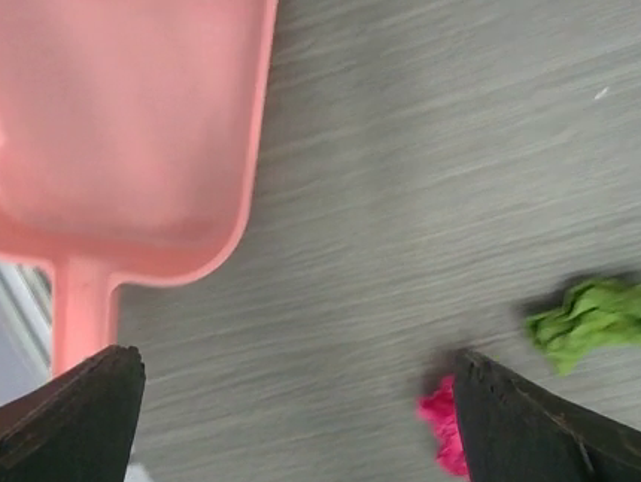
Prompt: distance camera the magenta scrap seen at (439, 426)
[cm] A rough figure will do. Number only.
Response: 27

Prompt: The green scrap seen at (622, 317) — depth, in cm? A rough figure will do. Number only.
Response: 25

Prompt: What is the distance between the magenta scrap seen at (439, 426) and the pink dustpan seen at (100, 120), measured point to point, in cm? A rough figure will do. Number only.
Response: 21

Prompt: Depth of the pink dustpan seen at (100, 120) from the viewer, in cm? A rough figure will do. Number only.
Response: 26

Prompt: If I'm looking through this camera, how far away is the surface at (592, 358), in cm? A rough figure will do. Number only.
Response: 27

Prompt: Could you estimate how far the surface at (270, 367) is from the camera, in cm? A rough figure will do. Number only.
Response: 29

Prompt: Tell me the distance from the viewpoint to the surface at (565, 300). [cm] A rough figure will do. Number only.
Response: 26

